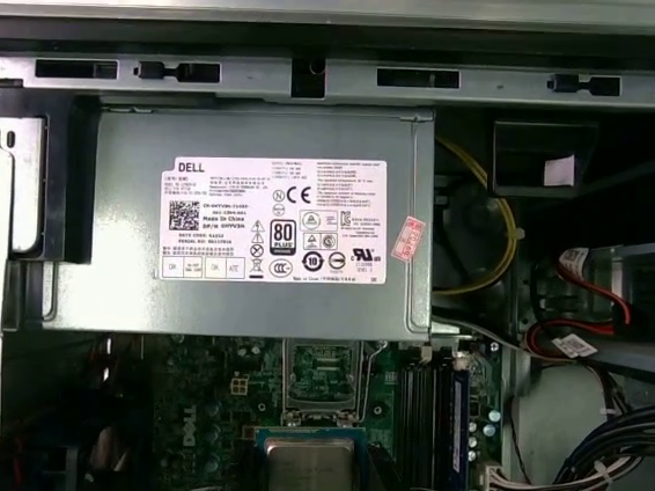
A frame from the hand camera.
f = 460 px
Prompt: width of the large grey power box?
1: 0.400 meters 2: 0.233 meters 3: 0.079 meters 4: 0.135 meters
Response: 3: 0.079 meters

Prompt: What is the direct line distance between the held cpu located at (310, 488) and the large grey power box located at (251, 221)?
1: 0.042 meters 2: 0.137 meters 3: 0.062 meters 4: 0.092 meters
Response: 4: 0.092 meters

Prompt: Can you estimate how long the large grey power box is?
1: 0.056 meters 2: 0.027 meters 3: 0.116 meters 4: 0.242 meters
Response: 3: 0.116 meters

Prompt: So how far away from us is the held cpu in this picture?
1: 0.349 meters 2: 0.527 meters 3: 0.153 meters 4: 0.231 meters
Response: 3: 0.153 meters

